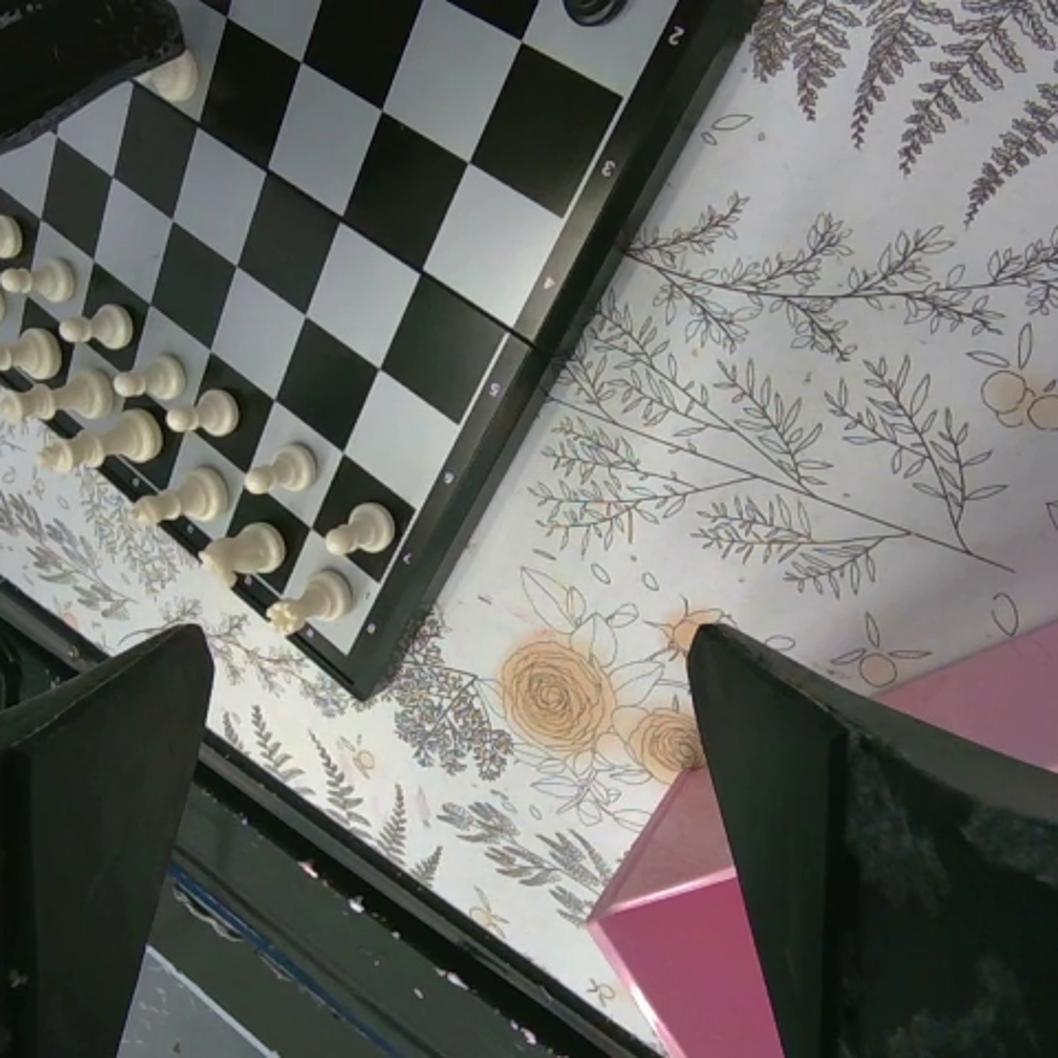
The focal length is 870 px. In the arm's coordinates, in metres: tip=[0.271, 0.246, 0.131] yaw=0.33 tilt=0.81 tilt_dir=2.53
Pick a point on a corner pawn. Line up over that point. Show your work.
Corner pawn: at (325, 600)
Spot straight below the gripper: (664, 519)
Offset right in the image ≈ -0.106 m
Offset up in the image ≈ -0.035 m
Image right, in the arm's axes = (cos(yaw), sin(yaw)) = (cos(0.33), sin(0.33)) = (0.946, 0.324)
Image up, in the arm's axes = (-sin(yaw), cos(yaw)) = (-0.324, 0.946)
Move = offset right * image right + offset up * image up = -0.106 * (0.946, 0.324) + (-0.035) * (-0.324, 0.946) = (-0.089, -0.067) m
Target = tip + move = (0.271, 0.246) + (-0.089, -0.067) = (0.182, 0.179) m
Distance to move = sqrt((-0.089)^2 + (-0.067)^2) = 0.111 m
Lined up before moving (within 0.02 m)? 0.111 >= 0.02, so no
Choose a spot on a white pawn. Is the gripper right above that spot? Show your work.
White pawn: at (292, 472)
Spot straight below the gripper: (664, 519)
Offset right in the image ≈ -0.117 m
Offset up in the image ≈ 0.007 m
Image right, in the arm's axes = (cos(yaw), sin(yaw)) = (cos(0.33), sin(0.33)) = (0.946, 0.324)
Image up, in the arm's axes = (-sin(yaw), cos(yaw)) = (-0.324, 0.946)
Move = offset right * image right + offset up * image up = -0.117 * (0.946, 0.324) + 0.007 * (-0.324, 0.946) = (-0.113, -0.031) m
Target = tip + move = (0.271, 0.246) + (-0.113, -0.031) = (0.158, 0.215) m
Distance to move = sqrt((-0.113)^2 + (-0.031)^2) = 0.117 m
Lined up (within 0.02 m)? 0.117 >= 0.02, so no
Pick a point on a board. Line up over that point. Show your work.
Board: at (369, 232)
Spot straight below the gripper: (664, 519)
Offset right in the image ≈ -0.085 m
Offset up in the image ≈ 0.081 m
Image right, in the arm's axes = (cos(yaw), sin(yaw)) = (cos(0.33), sin(0.33)) = (0.946, 0.324)
Image up, in the arm's axes = (-sin(yaw), cos(yaw)) = (-0.324, 0.946)
Move = offset right * image right + offset up * image up = -0.085 * (0.946, 0.324) + 0.081 * (-0.324, 0.946) = (-0.107, 0.049) m
Target = tip + move = (0.271, 0.246) + (-0.107, 0.049) = (0.164, 0.295) m
Distance to move = sqrt((-0.107)^2 + 0.049^2) = 0.118 m
Lined up before moving (within 0.02 m)? 0.118 >= 0.02, so no
